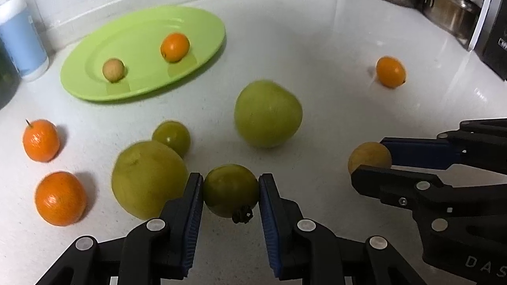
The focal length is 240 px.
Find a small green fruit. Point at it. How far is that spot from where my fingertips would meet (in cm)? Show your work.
Where the fingertips would meet: at (230, 181), depth ≈ 13.1 cm
Small green fruit: at (231, 189), depth ≈ 10.9 cm
Ahead = object depth - fingertip depth = 10.9 - 13.1 = -2.2 cm
Right of the fingertips ≈ 0.1 cm
Down from the fingertips ≈ -0.2 cm
Straight-line distance = √(ahead² + right² + down²) = √((-2.2)² + 0.1² + (-0.2)²) = 2.2 cm
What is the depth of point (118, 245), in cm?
7.0
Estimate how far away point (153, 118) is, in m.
0.21
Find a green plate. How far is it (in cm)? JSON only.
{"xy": [139, 36], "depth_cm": 32.1}
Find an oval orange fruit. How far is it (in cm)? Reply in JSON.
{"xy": [390, 72], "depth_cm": 21.5}
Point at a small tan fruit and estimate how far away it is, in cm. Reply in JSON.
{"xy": [113, 69], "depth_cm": 23.5}
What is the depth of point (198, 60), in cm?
24.2
